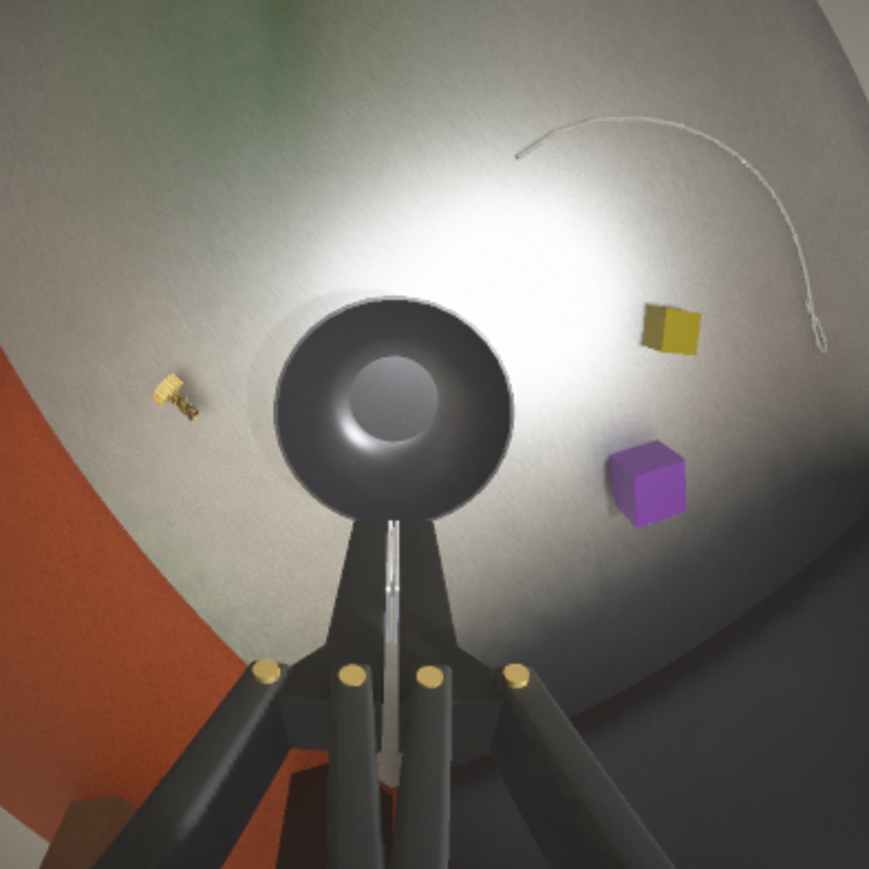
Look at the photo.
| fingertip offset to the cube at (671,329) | Right 22.6 centimetres, then up 2.3 centimetres, then forward 25.8 centimetres. |
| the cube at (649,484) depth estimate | 38.9 centimetres. |
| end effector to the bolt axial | 26.6 centimetres. |
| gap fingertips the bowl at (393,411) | 28.9 centimetres. |
